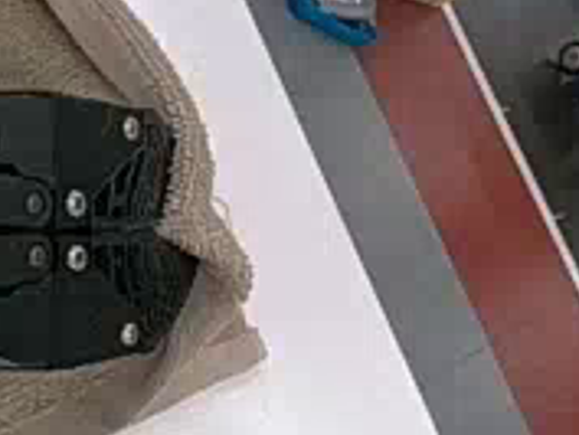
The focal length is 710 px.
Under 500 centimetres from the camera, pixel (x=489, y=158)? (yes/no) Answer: Yes
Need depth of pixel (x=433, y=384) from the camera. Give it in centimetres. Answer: 176.5 centimetres
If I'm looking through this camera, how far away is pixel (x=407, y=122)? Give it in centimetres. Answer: 230.6 centimetres
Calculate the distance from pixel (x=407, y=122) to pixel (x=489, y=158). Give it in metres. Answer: 0.515 metres
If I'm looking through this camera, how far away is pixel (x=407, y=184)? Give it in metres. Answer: 2.125 metres
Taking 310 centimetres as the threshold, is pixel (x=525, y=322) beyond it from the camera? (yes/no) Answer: No
